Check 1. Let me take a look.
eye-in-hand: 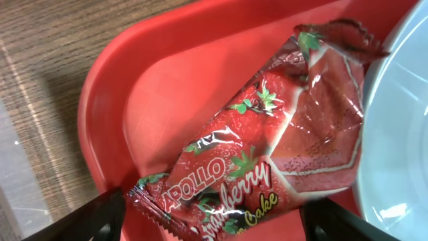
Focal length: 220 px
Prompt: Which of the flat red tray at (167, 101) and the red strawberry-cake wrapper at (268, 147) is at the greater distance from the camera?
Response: That's the flat red tray.

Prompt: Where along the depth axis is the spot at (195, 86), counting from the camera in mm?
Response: 109 mm from the camera.

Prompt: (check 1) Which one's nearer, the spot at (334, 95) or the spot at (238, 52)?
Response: I'd say the spot at (334, 95).

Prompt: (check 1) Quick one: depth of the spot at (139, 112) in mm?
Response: About 112 mm from the camera.

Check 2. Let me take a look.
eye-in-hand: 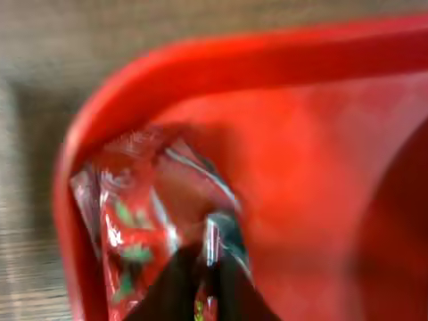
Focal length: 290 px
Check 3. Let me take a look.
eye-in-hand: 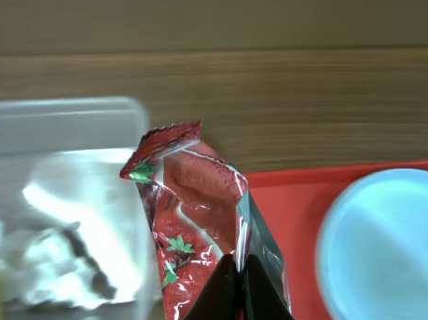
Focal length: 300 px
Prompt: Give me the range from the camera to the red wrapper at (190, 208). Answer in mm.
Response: It's roughly 114 mm from the lens.

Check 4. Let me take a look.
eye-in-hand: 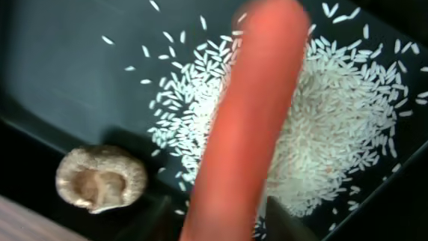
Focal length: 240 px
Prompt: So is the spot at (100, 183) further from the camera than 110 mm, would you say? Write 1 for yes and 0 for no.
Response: 1

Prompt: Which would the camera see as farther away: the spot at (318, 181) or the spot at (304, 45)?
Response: The spot at (318, 181) is further.

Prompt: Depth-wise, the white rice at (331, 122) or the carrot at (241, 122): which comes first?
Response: The carrot, by the look of it.

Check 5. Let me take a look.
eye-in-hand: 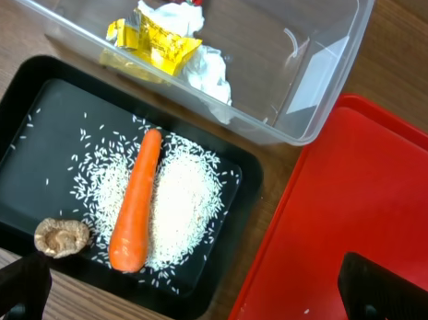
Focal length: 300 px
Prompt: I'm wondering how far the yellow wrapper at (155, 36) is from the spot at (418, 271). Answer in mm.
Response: It comes to 435 mm.

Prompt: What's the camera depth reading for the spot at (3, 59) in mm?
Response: Looks like 313 mm.

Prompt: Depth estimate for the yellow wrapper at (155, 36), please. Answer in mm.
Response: That's 294 mm.

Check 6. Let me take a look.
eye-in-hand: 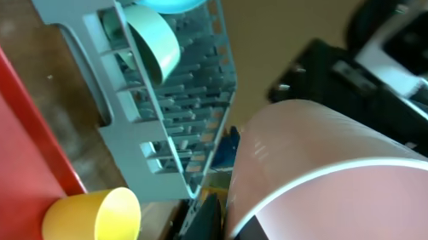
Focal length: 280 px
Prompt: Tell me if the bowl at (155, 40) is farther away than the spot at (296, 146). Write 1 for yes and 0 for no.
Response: 1

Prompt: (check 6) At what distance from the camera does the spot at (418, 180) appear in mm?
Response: Roughly 86 mm from the viewpoint.

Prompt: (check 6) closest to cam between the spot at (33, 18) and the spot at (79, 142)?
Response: The spot at (33, 18) sits closer.

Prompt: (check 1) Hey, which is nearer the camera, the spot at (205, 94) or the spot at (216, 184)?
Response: The spot at (216, 184) is closer to the camera.

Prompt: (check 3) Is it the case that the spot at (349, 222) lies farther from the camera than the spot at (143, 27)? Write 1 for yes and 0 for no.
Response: 0

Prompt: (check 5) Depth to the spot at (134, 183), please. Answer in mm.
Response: About 308 mm from the camera.

